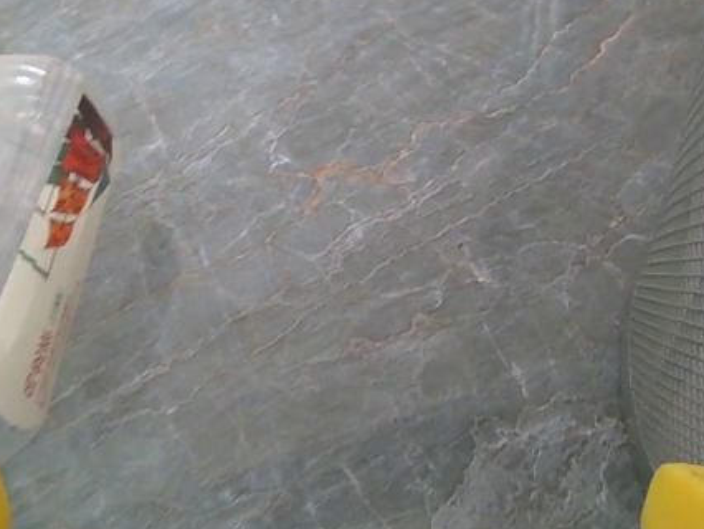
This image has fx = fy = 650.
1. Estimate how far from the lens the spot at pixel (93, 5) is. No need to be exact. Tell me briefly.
The spot at pixel (93, 5) has a depth from the camera of 0.37 m.
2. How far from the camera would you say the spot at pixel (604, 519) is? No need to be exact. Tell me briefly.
From where the picture was taken, the spot at pixel (604, 519) is about 0.18 m away.
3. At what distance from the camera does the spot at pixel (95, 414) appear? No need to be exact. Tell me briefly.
Relative to the camera, the spot at pixel (95, 414) sits at a depth of 0.22 m.
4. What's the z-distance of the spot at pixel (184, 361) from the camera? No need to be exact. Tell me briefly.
The distance from the camera to the spot at pixel (184, 361) is 0.23 m.
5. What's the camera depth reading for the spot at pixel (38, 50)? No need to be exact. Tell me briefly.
Relative to the camera, the spot at pixel (38, 50) sits at a depth of 0.35 m.
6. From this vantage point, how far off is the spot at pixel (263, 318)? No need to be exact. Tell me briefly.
Relative to the camera, the spot at pixel (263, 318) sits at a depth of 0.23 m.
